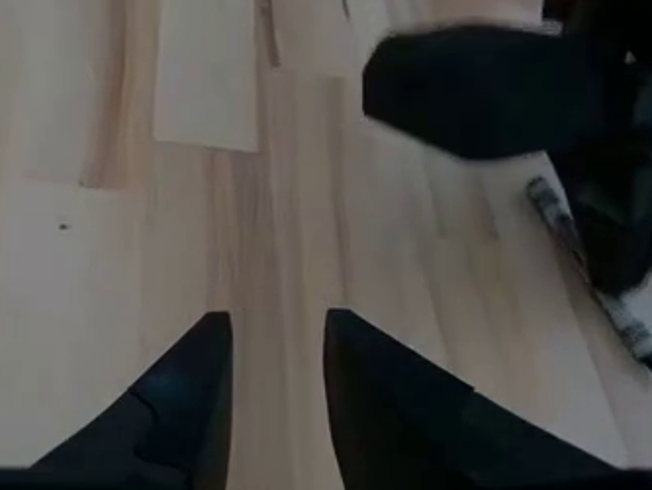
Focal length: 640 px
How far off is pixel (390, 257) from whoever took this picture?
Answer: 241 millimeters.
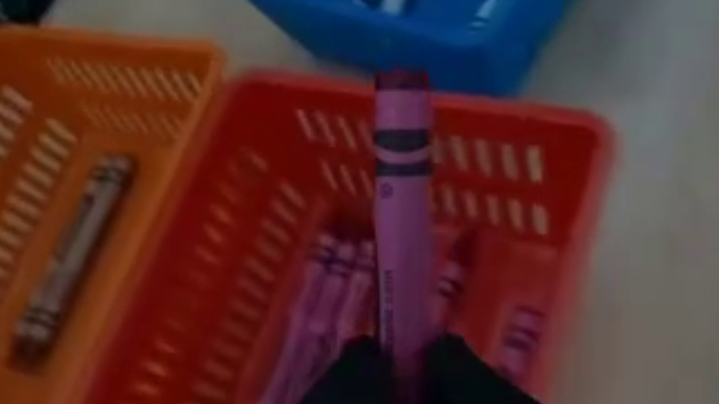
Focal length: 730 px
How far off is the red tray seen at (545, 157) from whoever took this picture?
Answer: 185 millimeters.
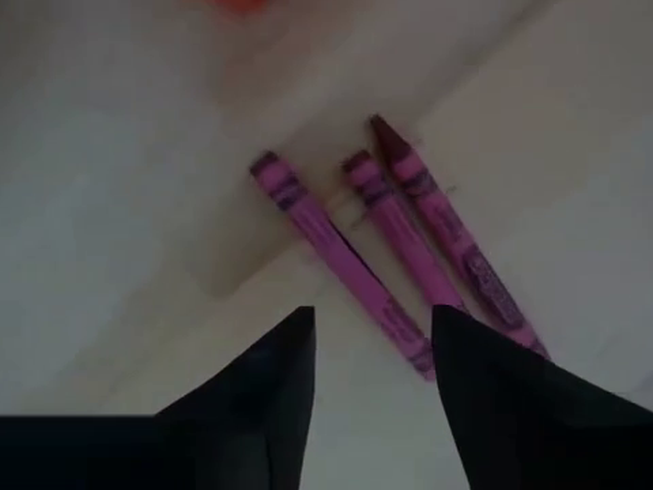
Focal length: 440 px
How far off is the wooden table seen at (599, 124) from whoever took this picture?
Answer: 127 millimeters.
